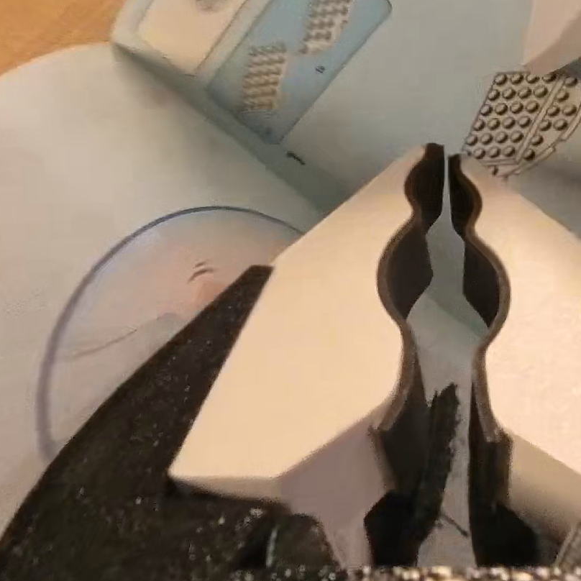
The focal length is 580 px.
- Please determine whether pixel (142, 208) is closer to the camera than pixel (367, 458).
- No.
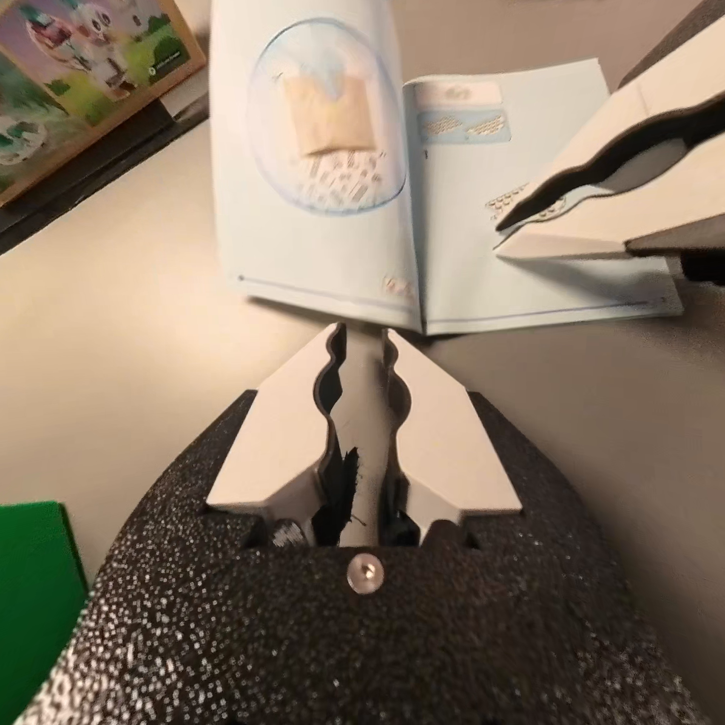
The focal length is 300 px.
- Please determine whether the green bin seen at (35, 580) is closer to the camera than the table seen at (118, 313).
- Yes.
